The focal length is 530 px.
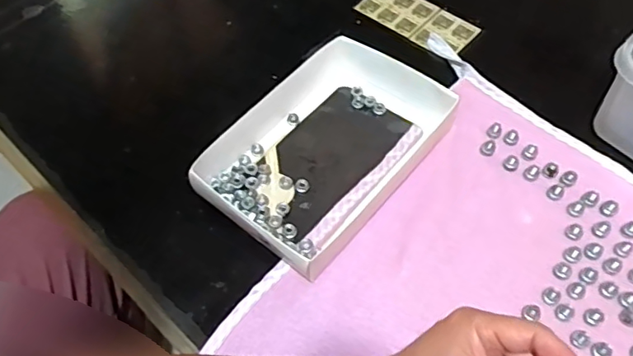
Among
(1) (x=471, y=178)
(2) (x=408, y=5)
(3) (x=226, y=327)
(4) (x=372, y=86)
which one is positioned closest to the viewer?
(3) (x=226, y=327)

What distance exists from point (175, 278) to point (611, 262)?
1.123 feet

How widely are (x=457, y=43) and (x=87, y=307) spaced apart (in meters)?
0.450

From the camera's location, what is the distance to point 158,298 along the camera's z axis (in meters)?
0.412

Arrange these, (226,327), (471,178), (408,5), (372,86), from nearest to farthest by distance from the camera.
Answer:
(226,327)
(471,178)
(372,86)
(408,5)

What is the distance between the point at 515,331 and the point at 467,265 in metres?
0.121

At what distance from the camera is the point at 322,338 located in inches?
15.72

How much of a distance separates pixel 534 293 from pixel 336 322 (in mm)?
152

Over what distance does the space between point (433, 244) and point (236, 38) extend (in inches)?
12.41

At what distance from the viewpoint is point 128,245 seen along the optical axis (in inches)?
17.34

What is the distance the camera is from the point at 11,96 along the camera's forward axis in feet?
1.714

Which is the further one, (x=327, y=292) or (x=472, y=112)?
(x=472, y=112)

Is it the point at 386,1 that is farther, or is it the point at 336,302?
the point at 386,1

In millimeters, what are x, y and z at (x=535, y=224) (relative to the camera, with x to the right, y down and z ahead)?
(179, 39, 448)

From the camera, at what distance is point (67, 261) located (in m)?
0.451

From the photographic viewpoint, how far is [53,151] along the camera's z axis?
1.584 ft

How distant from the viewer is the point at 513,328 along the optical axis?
1.012ft

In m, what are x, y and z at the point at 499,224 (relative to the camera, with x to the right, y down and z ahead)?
(0.150, 0.039, 0.448)

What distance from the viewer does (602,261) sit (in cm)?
42.6

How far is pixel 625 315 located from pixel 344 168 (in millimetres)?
244

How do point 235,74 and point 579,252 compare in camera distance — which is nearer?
point 579,252

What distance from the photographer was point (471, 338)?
0.313m

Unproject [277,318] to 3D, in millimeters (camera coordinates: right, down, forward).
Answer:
(-30, 108, 406)
